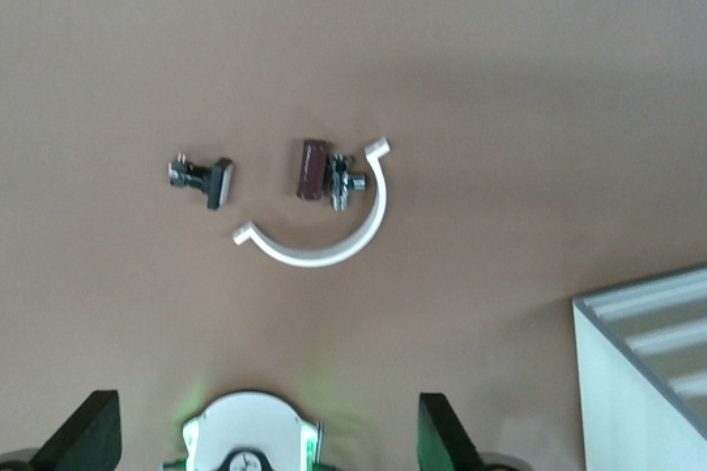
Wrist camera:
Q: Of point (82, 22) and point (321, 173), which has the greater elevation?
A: Point (321, 173)
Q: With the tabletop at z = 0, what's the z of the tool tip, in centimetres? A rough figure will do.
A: 41 cm
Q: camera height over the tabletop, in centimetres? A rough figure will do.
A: 53 cm
